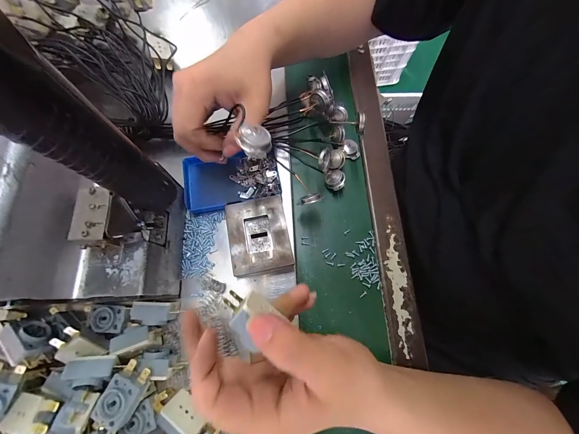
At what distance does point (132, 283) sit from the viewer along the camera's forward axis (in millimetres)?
204

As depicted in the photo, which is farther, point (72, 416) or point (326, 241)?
point (326, 241)

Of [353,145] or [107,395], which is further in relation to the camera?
[353,145]

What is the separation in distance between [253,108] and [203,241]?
0.518 ft

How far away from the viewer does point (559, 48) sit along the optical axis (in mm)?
193

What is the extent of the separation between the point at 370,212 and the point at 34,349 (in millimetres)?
372

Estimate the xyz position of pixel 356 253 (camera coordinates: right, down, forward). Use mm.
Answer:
(83, 46, 312)

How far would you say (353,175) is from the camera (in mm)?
351

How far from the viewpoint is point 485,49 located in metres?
0.23

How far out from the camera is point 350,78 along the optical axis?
0.41m

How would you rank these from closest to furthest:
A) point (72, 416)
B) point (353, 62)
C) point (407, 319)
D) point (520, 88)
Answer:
point (72, 416) → point (520, 88) → point (407, 319) → point (353, 62)

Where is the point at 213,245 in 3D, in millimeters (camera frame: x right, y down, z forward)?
(-89, 33, 293)

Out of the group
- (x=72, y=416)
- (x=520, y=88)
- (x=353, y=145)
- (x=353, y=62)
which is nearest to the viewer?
(x=72, y=416)

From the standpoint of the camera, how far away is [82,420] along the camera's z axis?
0.656 ft

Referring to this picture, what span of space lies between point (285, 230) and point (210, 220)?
0.10 m

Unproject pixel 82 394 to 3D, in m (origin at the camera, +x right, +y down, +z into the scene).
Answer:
(-0.174, 0.150, 0.212)

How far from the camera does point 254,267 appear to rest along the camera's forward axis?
0.26 m

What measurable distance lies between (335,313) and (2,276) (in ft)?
0.92

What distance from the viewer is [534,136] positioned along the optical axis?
211 mm

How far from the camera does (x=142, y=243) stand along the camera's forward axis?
213mm

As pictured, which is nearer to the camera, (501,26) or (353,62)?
(501,26)

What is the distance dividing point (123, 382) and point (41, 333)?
0.320 ft

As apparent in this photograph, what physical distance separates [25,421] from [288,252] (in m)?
0.26
